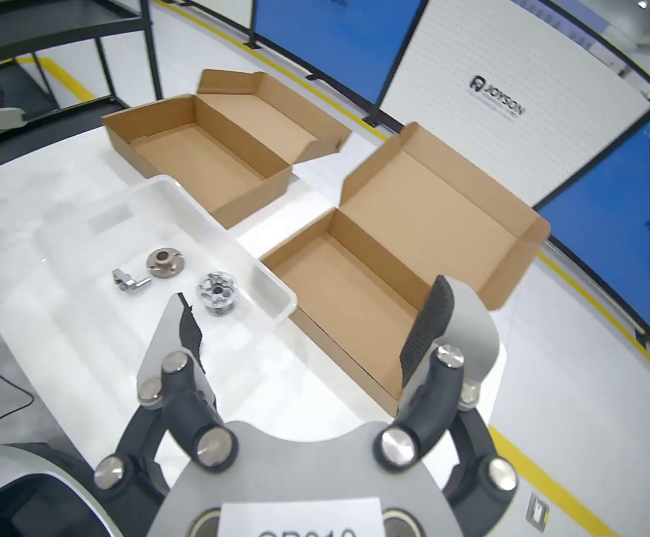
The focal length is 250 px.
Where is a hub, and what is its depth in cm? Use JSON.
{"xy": [166, 261], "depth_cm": 37.5}
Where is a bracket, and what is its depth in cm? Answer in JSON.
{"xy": [130, 282], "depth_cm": 34.9}
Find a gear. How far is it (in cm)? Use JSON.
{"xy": [218, 293], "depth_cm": 36.0}
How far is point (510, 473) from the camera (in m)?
0.061
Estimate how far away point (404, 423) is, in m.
0.062
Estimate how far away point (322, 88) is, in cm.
195.1
